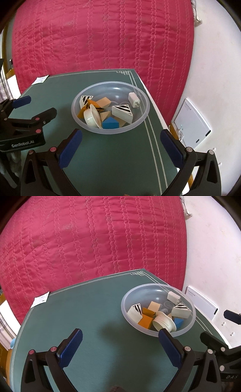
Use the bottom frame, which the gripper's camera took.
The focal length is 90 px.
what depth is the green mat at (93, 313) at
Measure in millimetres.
293mm or so.

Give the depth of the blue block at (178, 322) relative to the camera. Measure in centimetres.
Around 19.0cm.

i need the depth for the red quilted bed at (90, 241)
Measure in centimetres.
I'd say 41.0cm.

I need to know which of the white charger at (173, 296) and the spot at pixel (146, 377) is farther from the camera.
The white charger at (173, 296) lies farther out.

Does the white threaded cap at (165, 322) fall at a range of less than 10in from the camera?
yes

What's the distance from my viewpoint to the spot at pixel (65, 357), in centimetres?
6.0cm.

